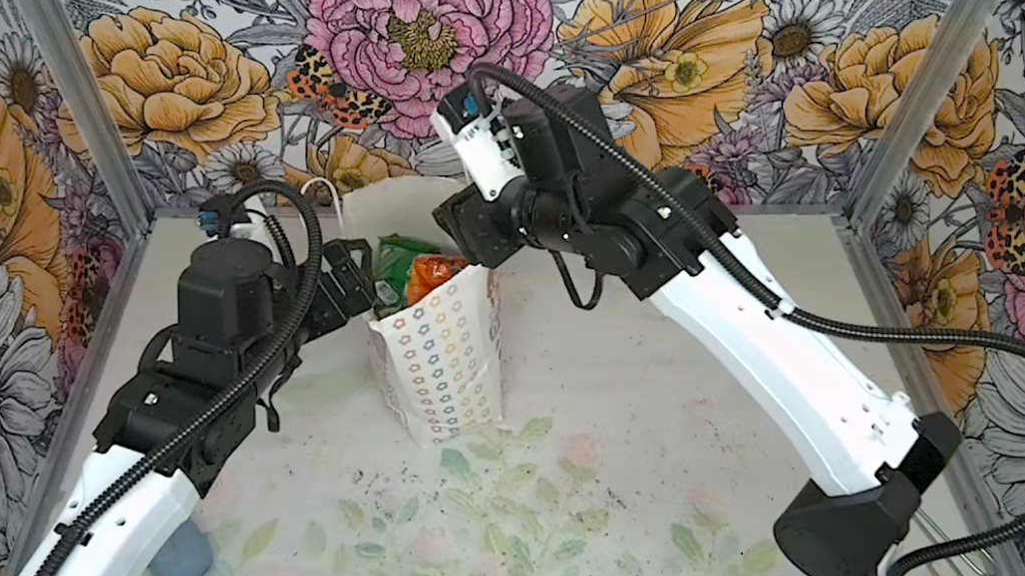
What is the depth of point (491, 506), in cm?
91.7
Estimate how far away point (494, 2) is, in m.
0.996
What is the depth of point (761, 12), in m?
1.010
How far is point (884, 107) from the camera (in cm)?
113.2
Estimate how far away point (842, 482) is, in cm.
48.6
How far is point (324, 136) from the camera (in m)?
1.167
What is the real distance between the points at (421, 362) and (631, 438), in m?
0.326
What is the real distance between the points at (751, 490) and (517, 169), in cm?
55.3
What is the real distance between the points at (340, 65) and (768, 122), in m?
0.645
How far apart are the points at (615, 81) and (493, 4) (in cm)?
21.7
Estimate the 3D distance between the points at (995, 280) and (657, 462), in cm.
49.1
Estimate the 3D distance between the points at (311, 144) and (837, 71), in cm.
78.2
